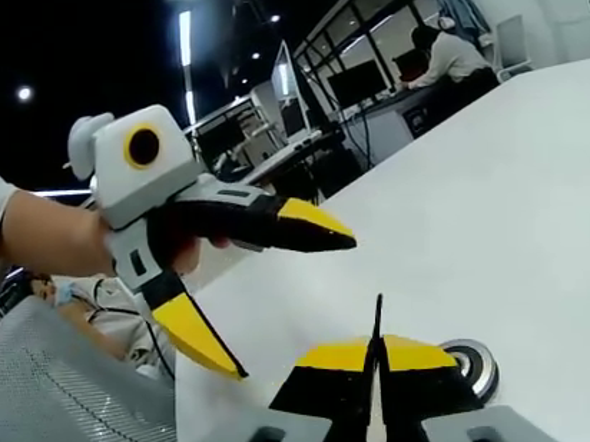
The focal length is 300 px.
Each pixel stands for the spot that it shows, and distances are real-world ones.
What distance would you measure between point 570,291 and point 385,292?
0.484 ft

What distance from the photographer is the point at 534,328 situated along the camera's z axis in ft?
0.40

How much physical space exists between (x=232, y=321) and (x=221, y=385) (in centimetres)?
10.9

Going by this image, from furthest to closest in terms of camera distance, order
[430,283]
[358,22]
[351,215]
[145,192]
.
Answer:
[358,22], [351,215], [430,283], [145,192]

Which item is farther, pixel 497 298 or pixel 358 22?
pixel 358 22

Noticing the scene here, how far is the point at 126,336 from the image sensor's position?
93.3cm

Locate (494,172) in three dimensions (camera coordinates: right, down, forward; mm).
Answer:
(234, -56, 300)

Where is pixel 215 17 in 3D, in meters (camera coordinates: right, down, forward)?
(-1.038, -2.215, 2.806)

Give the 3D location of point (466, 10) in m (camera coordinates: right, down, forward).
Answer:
(1.165, -1.549, 1.559)

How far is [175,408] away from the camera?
25.3 cm

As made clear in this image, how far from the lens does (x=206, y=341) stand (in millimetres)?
128

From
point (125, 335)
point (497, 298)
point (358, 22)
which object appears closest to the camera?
point (497, 298)

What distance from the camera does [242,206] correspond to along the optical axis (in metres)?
0.20

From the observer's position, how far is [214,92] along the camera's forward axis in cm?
472.3

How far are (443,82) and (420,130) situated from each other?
37.9 centimetres

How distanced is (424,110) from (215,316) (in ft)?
6.34

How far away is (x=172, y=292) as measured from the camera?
5.79 inches

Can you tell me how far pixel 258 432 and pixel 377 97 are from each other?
115.91 inches

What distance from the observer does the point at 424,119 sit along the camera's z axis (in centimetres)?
184.4

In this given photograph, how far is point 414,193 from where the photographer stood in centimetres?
38.4

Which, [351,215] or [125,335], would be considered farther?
[125,335]

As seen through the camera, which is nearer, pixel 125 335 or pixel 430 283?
pixel 430 283

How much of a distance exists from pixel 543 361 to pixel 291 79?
0.76m
